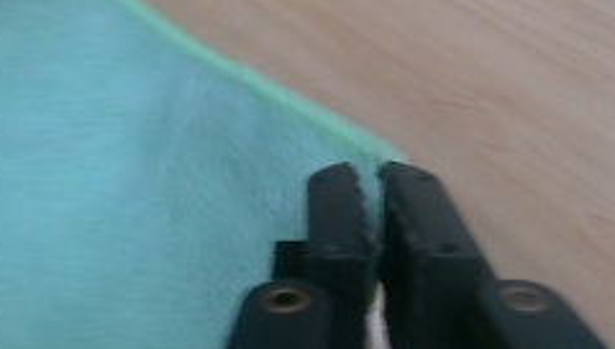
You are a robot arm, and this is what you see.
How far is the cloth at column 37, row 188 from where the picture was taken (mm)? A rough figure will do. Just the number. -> 199
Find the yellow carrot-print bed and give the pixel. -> not visible
